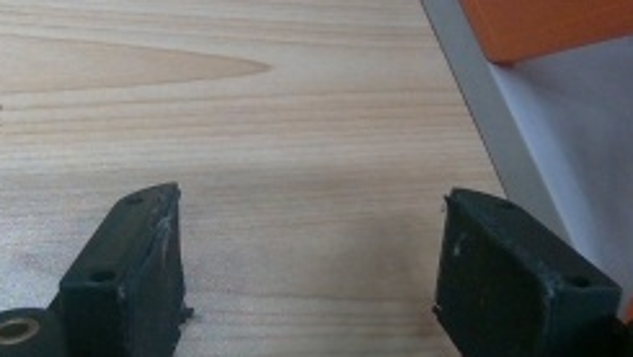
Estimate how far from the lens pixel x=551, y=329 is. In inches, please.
2.8 in

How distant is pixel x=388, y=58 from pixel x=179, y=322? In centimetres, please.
9.4 cm

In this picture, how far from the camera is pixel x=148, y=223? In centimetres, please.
7.9 cm

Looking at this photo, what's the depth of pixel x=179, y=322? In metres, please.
0.101 m

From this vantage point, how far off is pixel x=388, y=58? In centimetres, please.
15.9 cm

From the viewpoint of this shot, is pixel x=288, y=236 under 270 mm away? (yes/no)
yes

